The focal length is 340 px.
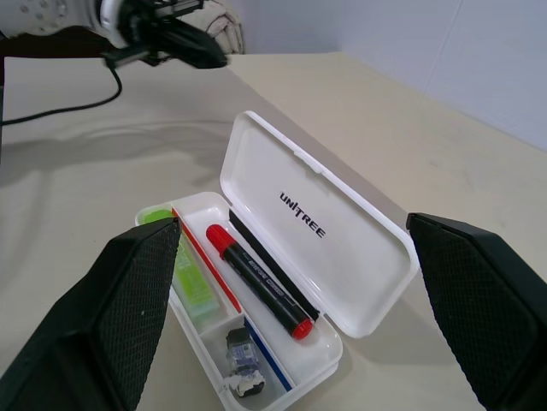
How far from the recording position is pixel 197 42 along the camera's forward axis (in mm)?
302

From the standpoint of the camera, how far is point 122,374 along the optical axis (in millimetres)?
63

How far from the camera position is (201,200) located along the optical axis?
35.0 centimetres

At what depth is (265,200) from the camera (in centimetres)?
31.7

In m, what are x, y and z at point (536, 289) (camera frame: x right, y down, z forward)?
(0.049, 0.016, 0.061)

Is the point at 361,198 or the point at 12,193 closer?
the point at 361,198

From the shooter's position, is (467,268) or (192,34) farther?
(192,34)

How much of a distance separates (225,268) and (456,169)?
0.40 metres

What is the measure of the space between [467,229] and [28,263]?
1.038 ft

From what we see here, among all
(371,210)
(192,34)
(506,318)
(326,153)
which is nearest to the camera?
(506,318)

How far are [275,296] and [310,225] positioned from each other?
0.06m

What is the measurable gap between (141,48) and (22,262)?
0.706 feet

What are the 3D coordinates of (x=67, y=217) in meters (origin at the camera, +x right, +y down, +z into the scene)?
(-0.193, 0.012, 0.321)

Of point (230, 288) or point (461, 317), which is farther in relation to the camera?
point (230, 288)

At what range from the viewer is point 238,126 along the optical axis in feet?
1.04

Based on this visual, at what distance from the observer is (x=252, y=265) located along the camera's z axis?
284mm

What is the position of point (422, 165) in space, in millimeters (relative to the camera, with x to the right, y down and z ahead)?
(231, -59, 505)

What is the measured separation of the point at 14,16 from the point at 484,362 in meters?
0.40

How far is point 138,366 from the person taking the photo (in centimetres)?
6.9

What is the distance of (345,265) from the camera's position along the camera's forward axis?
26.1 cm

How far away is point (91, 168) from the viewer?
0.39 meters

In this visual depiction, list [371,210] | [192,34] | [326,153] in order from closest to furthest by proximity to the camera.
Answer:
[371,210] → [192,34] → [326,153]

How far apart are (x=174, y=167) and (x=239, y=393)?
0.916ft
